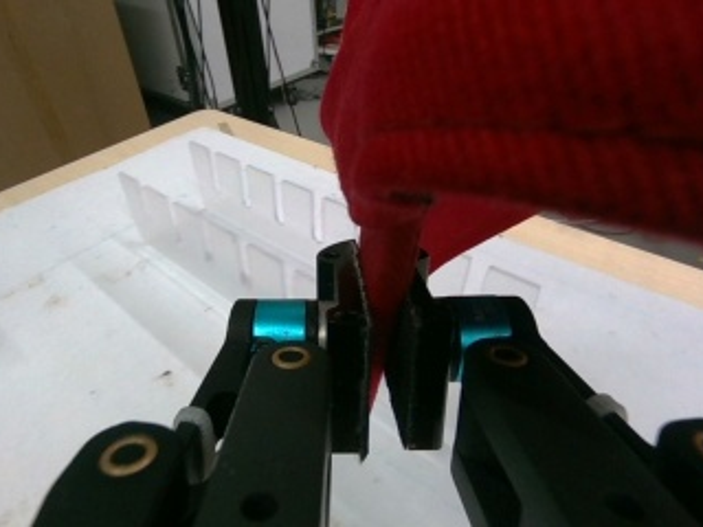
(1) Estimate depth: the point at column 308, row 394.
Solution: approximately 6.5 centimetres
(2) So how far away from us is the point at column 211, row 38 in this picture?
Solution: approximately 150.1 centimetres
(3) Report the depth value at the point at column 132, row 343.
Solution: approximately 30.3 centimetres
